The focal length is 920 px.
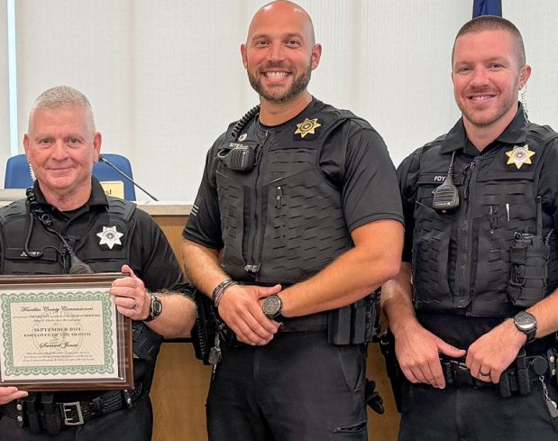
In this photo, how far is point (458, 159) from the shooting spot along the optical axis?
252cm

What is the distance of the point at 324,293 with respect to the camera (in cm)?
232

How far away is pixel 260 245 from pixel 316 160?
0.86 ft

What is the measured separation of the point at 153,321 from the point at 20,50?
441 cm

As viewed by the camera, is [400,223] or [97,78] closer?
[400,223]

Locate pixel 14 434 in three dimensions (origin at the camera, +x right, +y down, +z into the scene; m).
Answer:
(-0.70, 0.56, 2.35)

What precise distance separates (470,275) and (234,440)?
2.50 ft

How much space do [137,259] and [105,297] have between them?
0.70 ft

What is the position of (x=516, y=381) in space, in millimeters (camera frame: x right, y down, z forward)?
(593, 409, 2359)

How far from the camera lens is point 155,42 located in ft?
21.0

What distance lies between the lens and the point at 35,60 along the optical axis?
630cm

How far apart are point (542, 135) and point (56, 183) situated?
125 centimetres

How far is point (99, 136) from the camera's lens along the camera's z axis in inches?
94.9

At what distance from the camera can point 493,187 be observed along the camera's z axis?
8.01 feet

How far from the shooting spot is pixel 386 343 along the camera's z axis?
2.62 metres

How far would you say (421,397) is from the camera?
2.48 m

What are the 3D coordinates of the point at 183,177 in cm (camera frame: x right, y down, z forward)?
(-67, -30, 650)

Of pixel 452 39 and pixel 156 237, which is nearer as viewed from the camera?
pixel 156 237

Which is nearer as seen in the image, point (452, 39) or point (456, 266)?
point (456, 266)

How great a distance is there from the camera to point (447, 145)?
8.41 feet

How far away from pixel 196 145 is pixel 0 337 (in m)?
4.27
